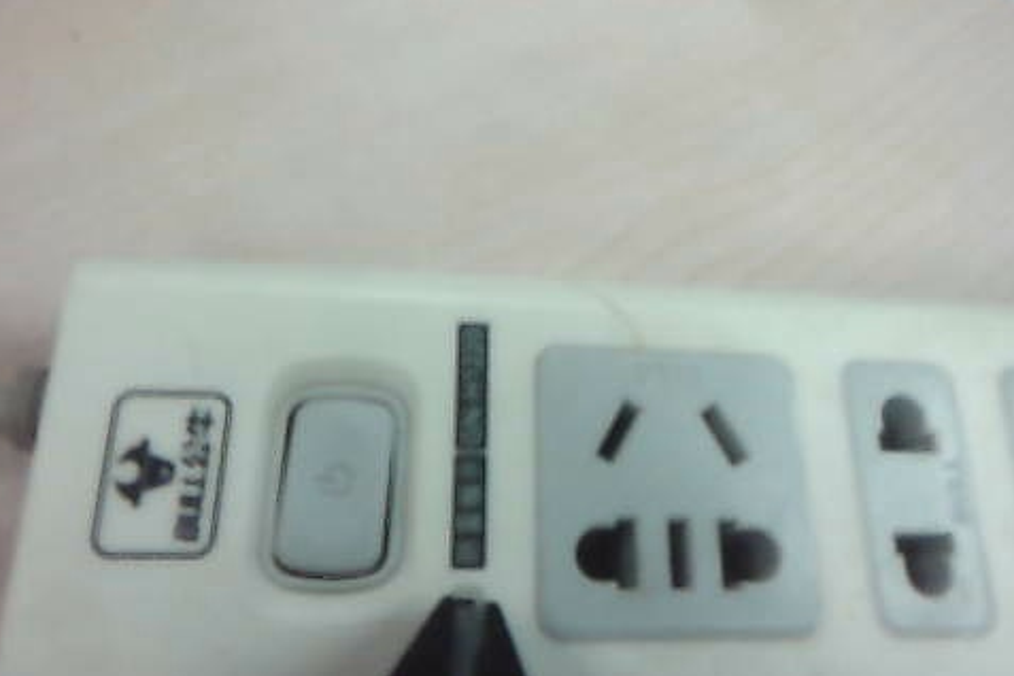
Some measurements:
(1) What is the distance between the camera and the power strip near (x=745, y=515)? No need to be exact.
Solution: 0.12 meters.
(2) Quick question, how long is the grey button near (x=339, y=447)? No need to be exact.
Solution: 0.02 meters.
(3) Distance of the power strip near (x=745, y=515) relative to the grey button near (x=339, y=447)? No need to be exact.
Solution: 0.05 meters.
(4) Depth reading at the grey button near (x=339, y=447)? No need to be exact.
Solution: 0.11 meters.
